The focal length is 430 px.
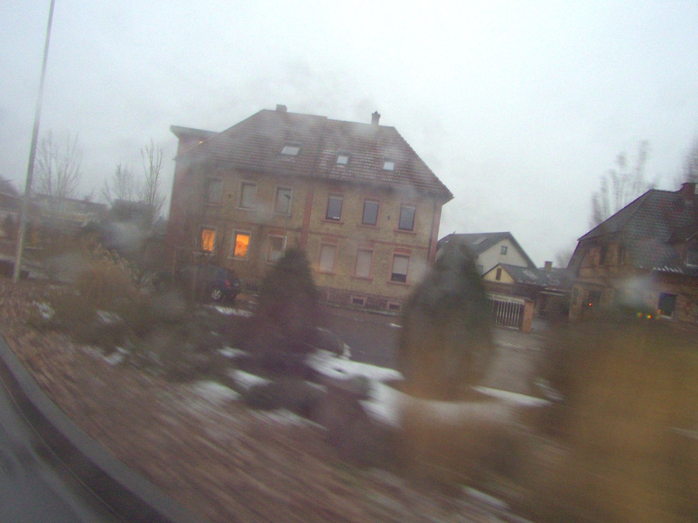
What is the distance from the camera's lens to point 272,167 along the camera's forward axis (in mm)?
26582

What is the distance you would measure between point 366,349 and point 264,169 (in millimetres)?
17699

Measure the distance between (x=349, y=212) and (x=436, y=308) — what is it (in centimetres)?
2010

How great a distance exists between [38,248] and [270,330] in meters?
11.9

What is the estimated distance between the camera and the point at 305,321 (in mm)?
6553

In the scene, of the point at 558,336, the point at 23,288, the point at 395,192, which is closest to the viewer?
the point at 558,336

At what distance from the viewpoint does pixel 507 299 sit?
2720 cm

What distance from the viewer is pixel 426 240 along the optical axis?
25691 millimetres

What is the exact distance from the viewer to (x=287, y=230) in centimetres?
2666

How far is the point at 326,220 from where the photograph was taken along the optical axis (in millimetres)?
26436

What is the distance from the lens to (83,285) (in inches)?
398

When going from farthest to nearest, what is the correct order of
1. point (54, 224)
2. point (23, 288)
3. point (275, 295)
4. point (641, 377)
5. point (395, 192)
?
point (395, 192) → point (54, 224) → point (23, 288) → point (275, 295) → point (641, 377)

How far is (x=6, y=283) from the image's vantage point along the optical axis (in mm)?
11157

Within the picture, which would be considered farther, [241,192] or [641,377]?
[241,192]

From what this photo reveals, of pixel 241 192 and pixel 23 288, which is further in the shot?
pixel 241 192

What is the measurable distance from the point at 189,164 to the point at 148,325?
870 inches

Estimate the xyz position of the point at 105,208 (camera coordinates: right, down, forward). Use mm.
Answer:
(-7488, -1585, 13694)

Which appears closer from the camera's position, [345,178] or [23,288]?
[23,288]

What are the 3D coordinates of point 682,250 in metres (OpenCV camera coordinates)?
(7.25, -0.23, 9.05)

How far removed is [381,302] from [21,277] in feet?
57.2

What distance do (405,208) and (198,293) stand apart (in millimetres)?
16276

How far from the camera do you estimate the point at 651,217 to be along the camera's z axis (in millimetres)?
9523

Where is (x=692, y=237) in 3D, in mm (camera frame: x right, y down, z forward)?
(7179, -493, 8700)
